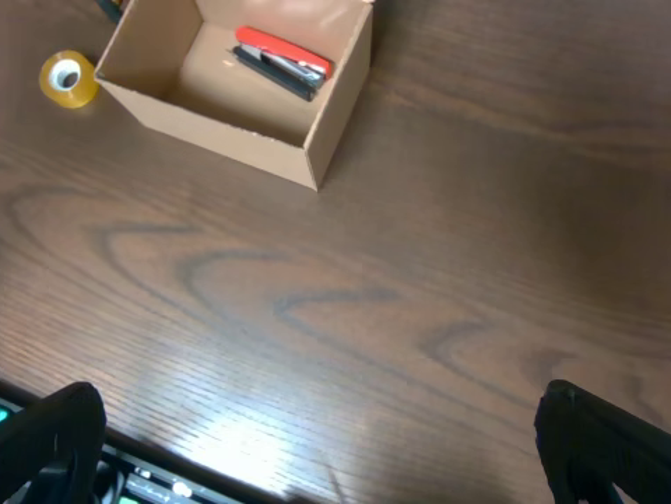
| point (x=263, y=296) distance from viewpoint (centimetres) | 42.1 |
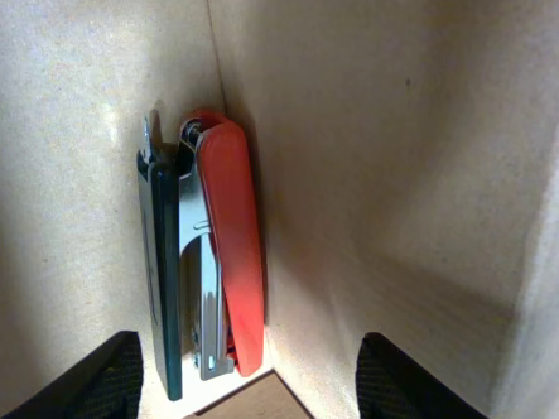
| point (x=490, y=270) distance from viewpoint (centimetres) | 7.4 |
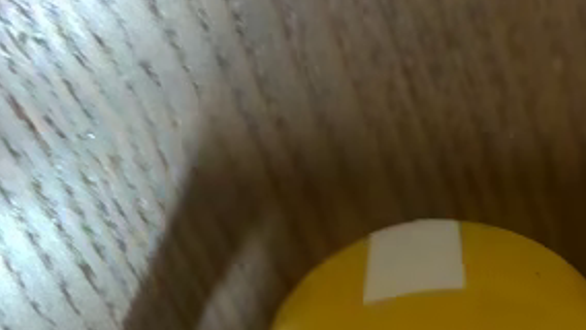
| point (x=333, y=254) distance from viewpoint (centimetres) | 9.5 |
